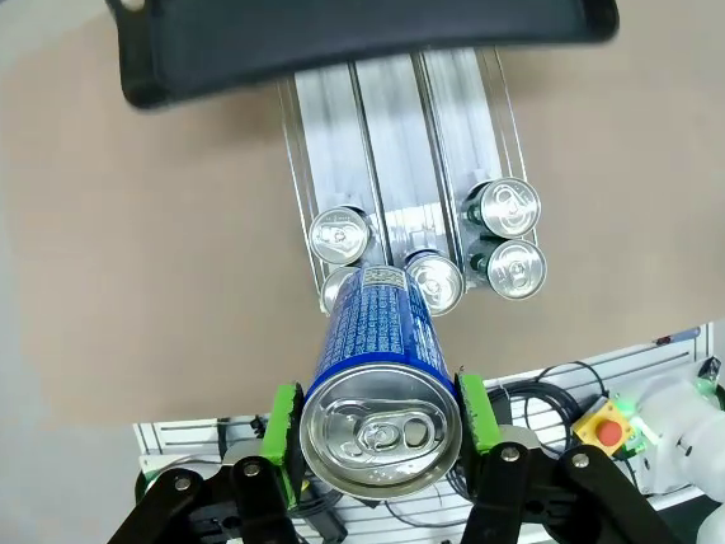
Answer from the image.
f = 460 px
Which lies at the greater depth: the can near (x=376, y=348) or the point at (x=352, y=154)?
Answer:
The more distant is the point at (x=352, y=154).
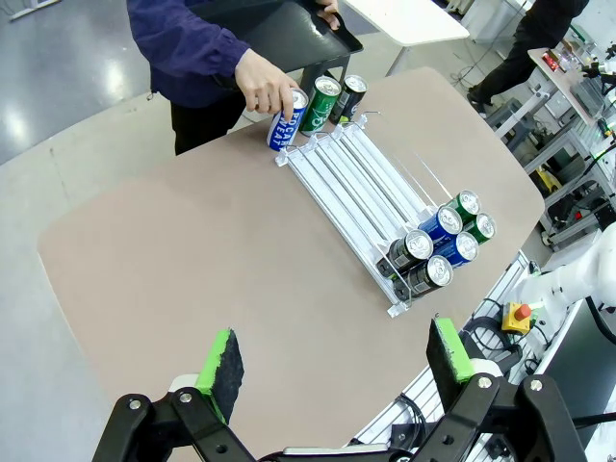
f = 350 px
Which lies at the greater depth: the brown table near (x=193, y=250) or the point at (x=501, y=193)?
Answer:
The more distant is the point at (x=501, y=193).
